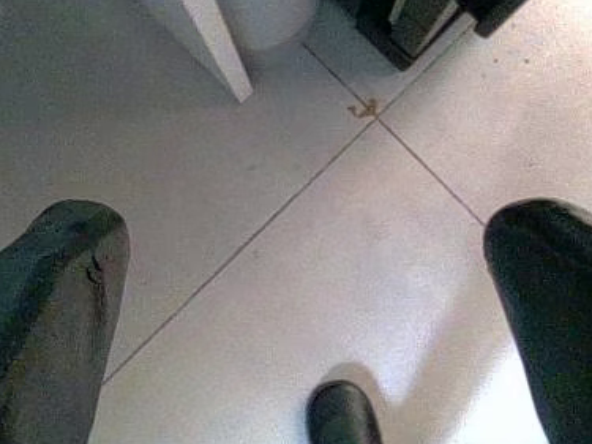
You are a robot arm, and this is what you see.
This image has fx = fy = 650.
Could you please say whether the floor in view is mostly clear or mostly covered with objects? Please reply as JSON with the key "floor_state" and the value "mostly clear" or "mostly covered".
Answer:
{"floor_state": "mostly clear"}
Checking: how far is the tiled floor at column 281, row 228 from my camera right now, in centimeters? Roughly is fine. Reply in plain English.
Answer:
Looking through the camera, the tiled floor at column 281, row 228 is about 66 centimeters away.
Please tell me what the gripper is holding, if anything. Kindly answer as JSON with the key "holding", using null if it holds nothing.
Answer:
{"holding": null}
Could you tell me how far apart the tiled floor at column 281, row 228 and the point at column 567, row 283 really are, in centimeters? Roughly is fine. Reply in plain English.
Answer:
Straight-line distance, the tiled floor at column 281, row 228 to the point at column 567, row 283: 57 centimeters.
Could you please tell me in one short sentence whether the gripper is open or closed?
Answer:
The gripper is open.
